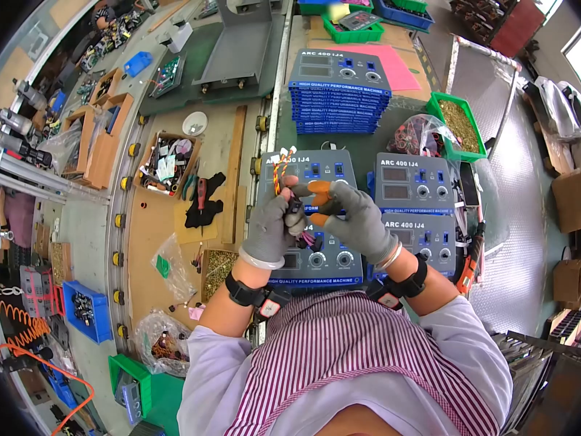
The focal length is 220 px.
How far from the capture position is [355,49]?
0.700 metres

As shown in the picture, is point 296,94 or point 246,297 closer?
point 246,297

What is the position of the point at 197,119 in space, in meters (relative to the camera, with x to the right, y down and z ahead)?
(-0.362, -0.376, 0.743)

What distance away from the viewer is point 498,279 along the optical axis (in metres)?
1.187

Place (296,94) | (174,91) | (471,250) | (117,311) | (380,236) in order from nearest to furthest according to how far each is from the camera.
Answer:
(380,236)
(296,94)
(471,250)
(117,311)
(174,91)

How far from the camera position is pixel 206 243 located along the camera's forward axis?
2.193 feet

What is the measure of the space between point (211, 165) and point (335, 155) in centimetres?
43.3

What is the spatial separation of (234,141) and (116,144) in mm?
528

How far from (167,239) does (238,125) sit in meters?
0.461

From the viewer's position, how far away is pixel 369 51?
2.290ft

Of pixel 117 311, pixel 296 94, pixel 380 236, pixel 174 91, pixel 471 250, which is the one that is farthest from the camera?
pixel 174 91

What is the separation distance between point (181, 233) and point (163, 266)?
5.14 inches

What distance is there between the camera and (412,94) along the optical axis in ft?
2.074

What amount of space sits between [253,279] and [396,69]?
2.964 ft

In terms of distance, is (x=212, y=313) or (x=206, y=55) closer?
(x=212, y=313)

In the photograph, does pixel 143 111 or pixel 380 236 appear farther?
pixel 143 111

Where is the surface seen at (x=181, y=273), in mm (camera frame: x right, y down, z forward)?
(-346, 175, 632)

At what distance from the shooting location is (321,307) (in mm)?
412

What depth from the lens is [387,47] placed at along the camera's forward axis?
0.699 metres

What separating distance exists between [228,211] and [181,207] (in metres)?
0.188

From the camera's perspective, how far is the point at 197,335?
302mm

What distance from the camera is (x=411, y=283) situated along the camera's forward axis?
284 mm

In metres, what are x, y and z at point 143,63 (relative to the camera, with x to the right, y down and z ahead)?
(-0.767, -0.778, 0.743)
